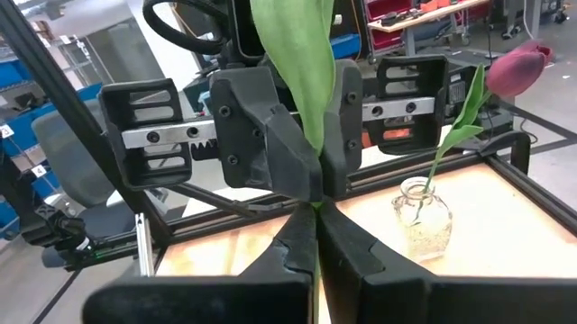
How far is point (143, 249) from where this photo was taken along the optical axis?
619mm

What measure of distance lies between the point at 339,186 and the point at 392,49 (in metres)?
4.31

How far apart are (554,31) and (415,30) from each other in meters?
1.66

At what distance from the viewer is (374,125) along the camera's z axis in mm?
177

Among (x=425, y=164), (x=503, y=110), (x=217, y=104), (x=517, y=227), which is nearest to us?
(x=217, y=104)

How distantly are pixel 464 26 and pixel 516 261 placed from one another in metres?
4.45

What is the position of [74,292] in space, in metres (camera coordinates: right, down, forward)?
(-1.505, 0.895, 2.010)

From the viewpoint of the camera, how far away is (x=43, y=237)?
65.7cm

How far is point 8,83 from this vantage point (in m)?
3.06

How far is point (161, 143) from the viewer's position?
15.4cm

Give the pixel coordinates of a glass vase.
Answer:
(419, 220)

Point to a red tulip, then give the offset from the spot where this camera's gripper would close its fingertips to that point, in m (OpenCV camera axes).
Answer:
[518,67], offset (0.169, -0.095, 0.117)

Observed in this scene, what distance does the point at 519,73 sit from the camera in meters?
0.23

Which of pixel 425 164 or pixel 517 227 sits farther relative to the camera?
pixel 425 164

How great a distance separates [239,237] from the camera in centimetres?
63.7

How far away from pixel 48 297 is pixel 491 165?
276.8 centimetres

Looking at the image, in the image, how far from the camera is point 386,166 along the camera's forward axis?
0.65 meters

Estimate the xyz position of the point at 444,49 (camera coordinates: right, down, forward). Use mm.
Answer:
(1800, -1337, 3352)

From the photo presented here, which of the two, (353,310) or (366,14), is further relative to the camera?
(366,14)
